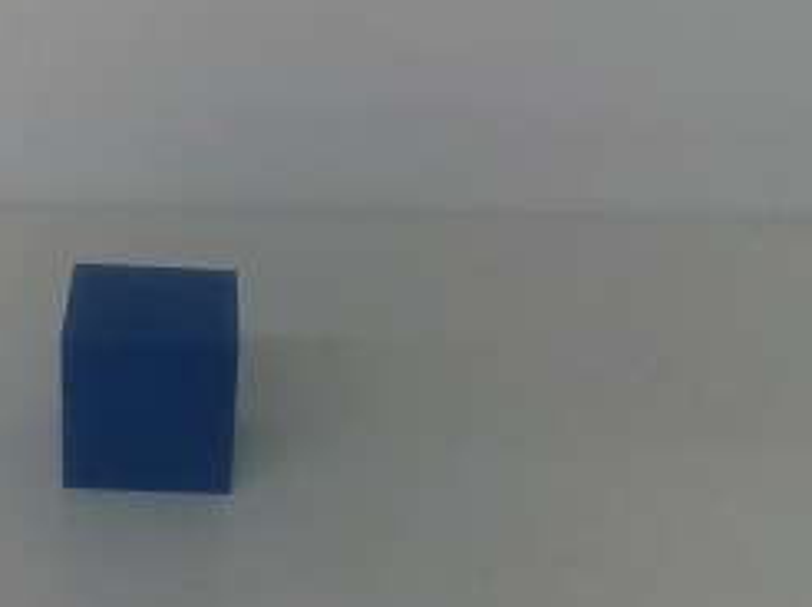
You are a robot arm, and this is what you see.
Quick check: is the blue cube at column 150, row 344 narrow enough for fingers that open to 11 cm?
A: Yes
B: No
A
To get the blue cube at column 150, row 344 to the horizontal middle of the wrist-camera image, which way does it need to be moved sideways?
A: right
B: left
A
